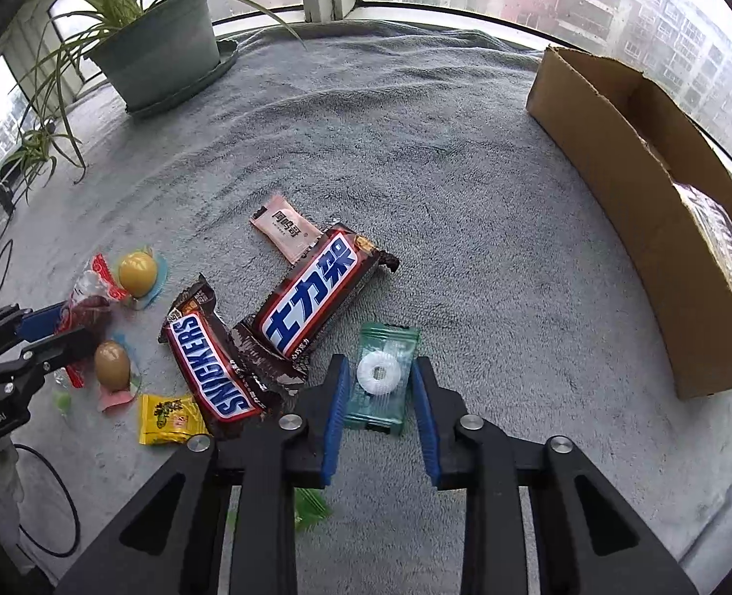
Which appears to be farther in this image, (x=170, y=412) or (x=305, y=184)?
(x=305, y=184)

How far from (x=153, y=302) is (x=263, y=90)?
0.192m

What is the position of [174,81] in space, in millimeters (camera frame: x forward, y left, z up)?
(192, 190, 208)

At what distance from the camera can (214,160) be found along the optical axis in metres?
0.175

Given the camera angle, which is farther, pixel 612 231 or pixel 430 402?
pixel 612 231

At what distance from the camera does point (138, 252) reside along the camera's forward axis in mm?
137

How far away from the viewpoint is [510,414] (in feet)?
0.371

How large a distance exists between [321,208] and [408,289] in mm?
63

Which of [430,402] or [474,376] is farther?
[474,376]

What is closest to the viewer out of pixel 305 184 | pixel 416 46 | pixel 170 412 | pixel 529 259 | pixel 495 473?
pixel 495 473

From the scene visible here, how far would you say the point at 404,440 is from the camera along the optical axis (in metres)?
0.113

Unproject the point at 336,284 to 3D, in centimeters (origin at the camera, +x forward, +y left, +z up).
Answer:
(11.8, 1.2, 0.5)

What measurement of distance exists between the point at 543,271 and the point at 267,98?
0.234 meters

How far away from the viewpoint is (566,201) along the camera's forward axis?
0.489ft

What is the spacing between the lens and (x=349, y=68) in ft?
0.675

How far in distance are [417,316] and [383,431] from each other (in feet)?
0.169

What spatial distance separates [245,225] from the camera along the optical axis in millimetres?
153

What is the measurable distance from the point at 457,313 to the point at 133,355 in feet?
0.567

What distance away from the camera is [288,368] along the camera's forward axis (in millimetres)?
114

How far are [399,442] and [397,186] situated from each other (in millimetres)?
127

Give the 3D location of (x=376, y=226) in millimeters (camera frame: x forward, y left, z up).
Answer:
(147, -5, 35)

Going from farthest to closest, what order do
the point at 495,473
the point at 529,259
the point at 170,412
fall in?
1. the point at 529,259
2. the point at 170,412
3. the point at 495,473

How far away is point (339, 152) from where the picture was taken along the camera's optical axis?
16.7 cm
